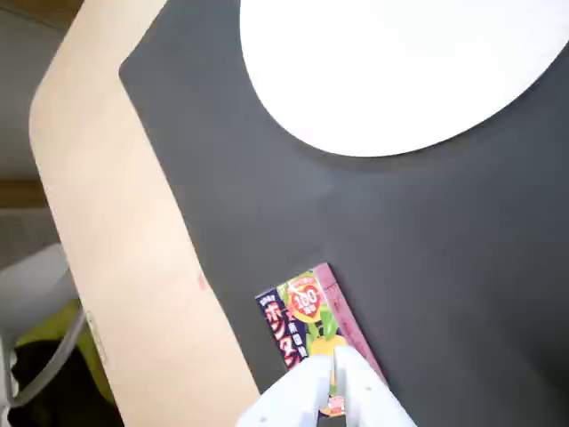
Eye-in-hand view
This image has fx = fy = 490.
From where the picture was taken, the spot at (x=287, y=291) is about 19.9 cm away.
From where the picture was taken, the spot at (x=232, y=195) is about 24.9 cm away.
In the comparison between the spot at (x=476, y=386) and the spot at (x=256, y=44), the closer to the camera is the spot at (x=476, y=386).
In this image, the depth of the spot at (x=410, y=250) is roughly 19.7 cm.
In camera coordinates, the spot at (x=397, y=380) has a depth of 19.9 cm.
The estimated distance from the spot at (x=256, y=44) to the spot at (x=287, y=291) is 12.1 cm.
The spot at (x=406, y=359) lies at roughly 19.8 cm from the camera.
